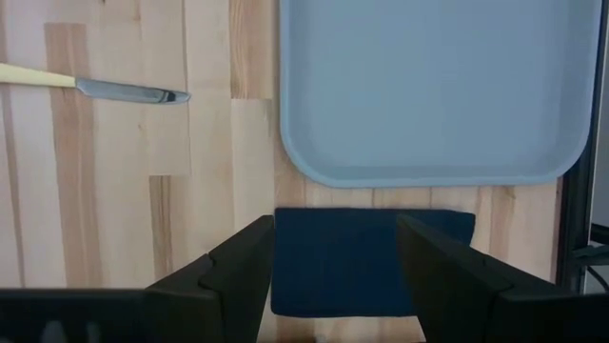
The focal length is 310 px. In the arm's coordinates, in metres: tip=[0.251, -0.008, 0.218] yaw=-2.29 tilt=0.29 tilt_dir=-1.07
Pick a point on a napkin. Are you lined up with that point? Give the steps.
Napkin: pixel (332, 257)
Going straight down, the gripper lands at: (293, 172)
Gap right in the image ≈ 0.043 m
Gap up in the image ≈ -0.095 m
Image right, in the arm's axes = (cos(yaw), sin(yaw)) = (cos(-2.29), sin(-2.29)) = (-0.659, -0.752)
Image up, in the arm's axes = (-sin(yaw), cos(yaw)) = (0.752, -0.659)
Move = gap right × image right + gap up × image up = 0.043 × (-0.659, -0.752) + (-0.095) × (0.752, -0.659) = (-0.100, 0.030) m
Goal = tip + move = (0.251, -0.008) + (-0.100, 0.030) = (0.151, 0.022) m
Length of the move = √((-0.100)² + 0.030²) = 0.104 m
Lined up (within 0.02 m)? 0.104 ≥ 0.02, so no
